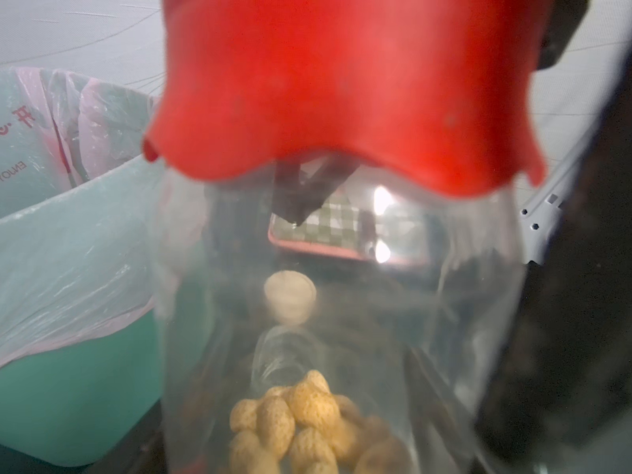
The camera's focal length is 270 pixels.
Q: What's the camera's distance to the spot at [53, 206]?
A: About 111 millimeters.
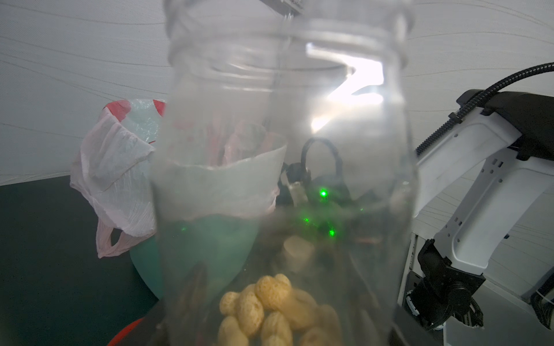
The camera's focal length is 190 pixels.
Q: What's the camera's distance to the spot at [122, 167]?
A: About 188 millimeters.
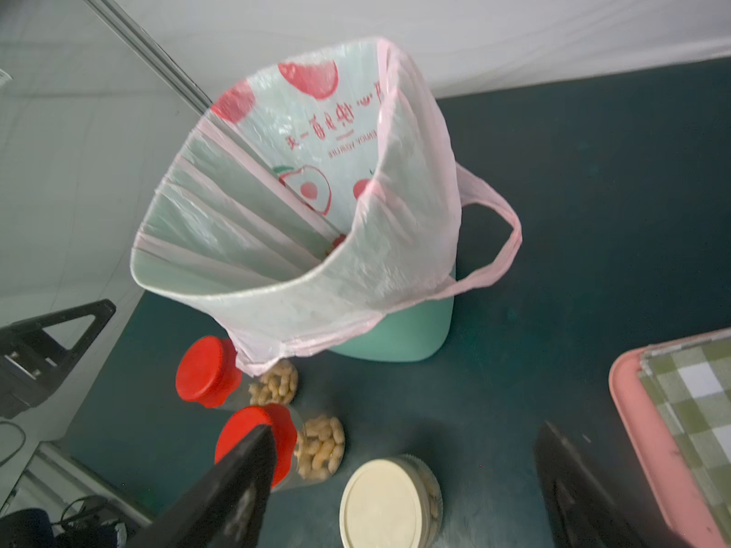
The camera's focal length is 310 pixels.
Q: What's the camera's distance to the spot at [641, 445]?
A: About 257 millimeters.
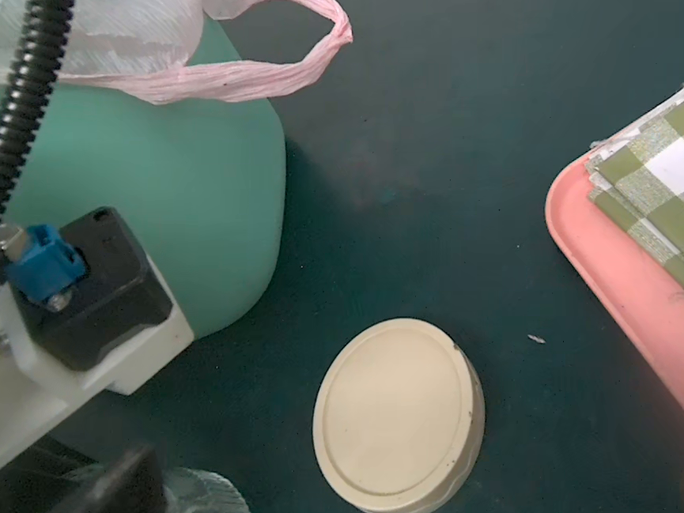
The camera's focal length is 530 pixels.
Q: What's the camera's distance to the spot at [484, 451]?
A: About 248 millimeters.
